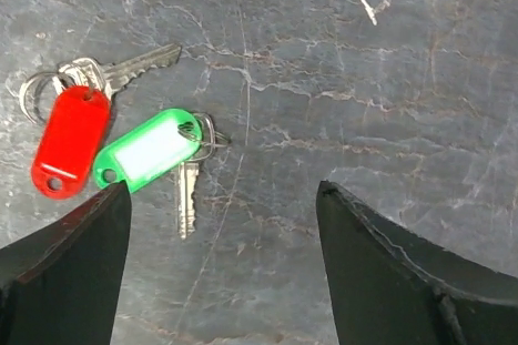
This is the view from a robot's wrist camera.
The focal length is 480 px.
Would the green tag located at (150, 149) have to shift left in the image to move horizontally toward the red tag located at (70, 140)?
yes
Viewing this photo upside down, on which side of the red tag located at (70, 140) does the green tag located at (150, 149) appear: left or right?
left
